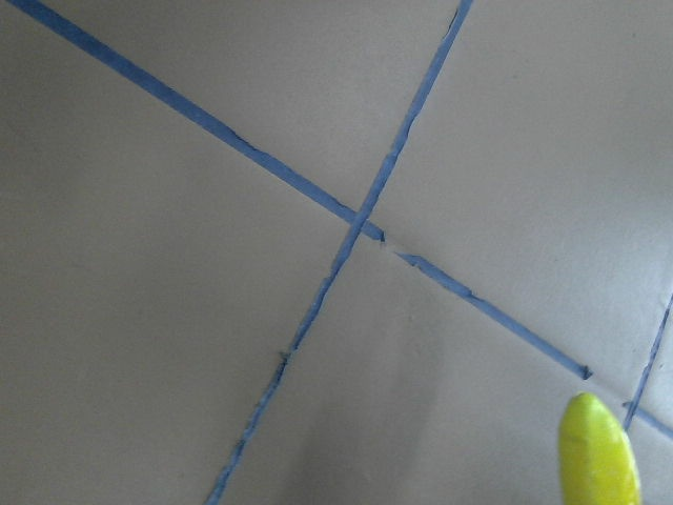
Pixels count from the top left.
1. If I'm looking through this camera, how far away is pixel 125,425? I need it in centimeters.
30
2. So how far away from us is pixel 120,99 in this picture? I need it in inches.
11
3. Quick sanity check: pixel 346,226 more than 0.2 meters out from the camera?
yes
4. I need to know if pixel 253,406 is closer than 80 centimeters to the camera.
yes
